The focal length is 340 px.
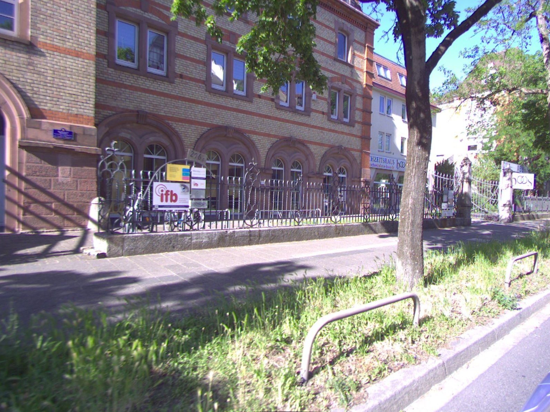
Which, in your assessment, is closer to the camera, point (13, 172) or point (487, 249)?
point (487, 249)

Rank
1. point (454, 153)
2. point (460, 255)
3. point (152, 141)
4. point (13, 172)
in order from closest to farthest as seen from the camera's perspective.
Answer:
point (460, 255)
point (13, 172)
point (152, 141)
point (454, 153)

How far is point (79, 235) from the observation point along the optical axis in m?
8.07

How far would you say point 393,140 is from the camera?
29.7m

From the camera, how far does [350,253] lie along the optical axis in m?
6.98

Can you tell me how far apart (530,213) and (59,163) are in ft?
78.7

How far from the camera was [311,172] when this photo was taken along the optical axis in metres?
17.0

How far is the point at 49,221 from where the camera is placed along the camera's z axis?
8.64 meters

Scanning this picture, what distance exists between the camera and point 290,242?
8.02 m

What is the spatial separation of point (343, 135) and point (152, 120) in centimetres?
1017

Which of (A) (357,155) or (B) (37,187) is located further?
(A) (357,155)

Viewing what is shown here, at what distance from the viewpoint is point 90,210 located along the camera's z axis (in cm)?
911

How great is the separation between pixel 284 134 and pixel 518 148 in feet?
102

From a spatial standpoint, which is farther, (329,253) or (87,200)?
(87,200)

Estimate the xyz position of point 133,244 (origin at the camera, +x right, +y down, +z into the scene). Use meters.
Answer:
(-2.47, 0.66, 6.11)

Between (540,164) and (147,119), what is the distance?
39.4 m

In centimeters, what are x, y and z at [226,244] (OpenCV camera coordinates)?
(-102, 78, 726)

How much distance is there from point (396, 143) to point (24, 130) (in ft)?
90.4

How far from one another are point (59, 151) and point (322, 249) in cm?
690

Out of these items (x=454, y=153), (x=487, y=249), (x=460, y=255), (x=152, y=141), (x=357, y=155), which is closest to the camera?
(x=460, y=255)

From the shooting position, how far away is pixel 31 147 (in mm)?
8373

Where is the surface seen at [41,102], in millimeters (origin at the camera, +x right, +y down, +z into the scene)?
(-5681, -2423, 8520)

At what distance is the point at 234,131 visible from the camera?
46.5 ft
